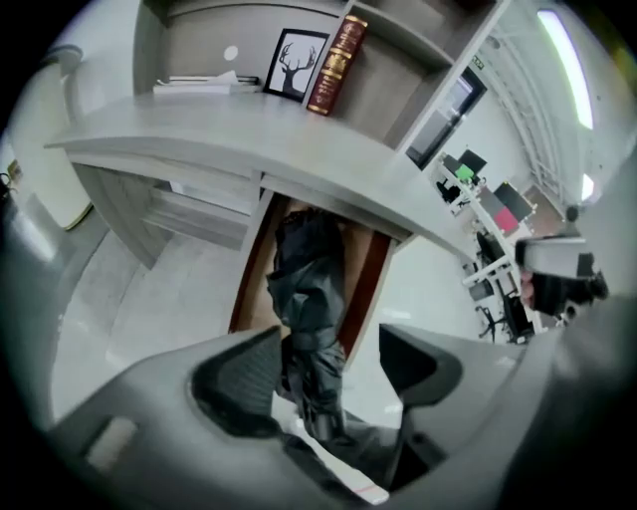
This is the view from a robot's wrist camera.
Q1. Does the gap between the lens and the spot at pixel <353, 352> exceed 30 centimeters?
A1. no

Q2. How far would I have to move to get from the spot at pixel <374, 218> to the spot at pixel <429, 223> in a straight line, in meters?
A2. Roughly 0.063 meters in a straight line.

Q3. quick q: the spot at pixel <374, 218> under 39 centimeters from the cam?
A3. yes

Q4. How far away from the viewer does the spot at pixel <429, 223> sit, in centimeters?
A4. Its depth is about 14.1 centimeters.

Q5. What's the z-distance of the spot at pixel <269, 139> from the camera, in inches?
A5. I'd say 4.2 inches.

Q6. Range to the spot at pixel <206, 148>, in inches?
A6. 3.3 inches, roughly.

